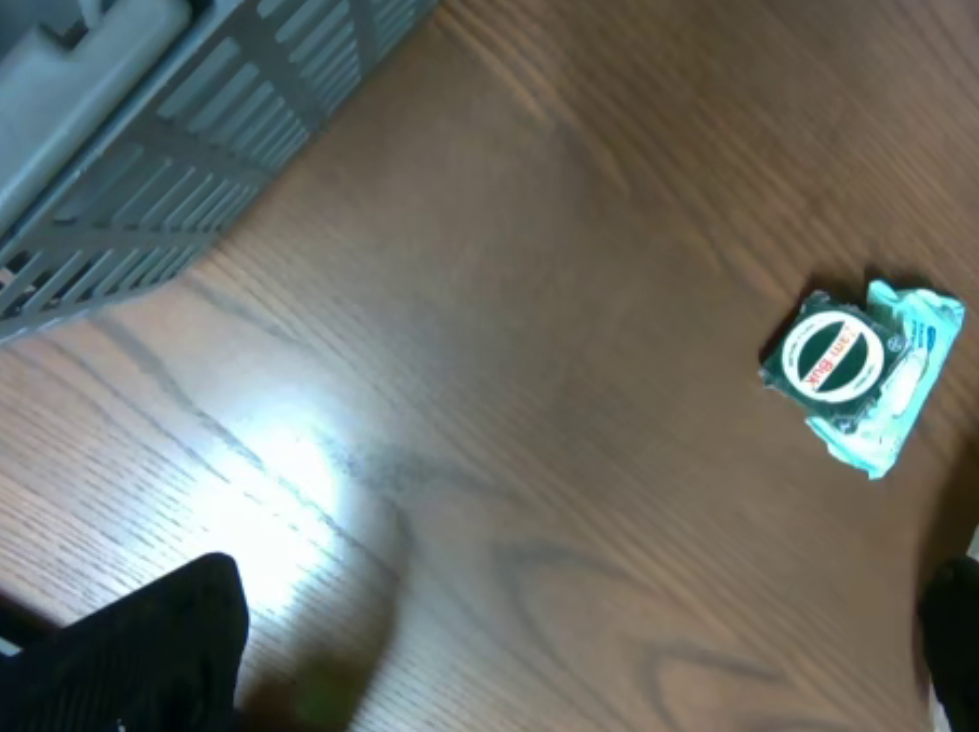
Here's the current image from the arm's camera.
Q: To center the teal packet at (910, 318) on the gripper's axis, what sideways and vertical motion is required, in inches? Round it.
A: 8 to the right; 4 down
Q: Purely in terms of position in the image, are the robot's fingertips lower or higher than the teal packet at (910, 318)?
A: lower
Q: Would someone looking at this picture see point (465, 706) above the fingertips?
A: no
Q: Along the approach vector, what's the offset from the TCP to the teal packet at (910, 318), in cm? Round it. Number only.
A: 32
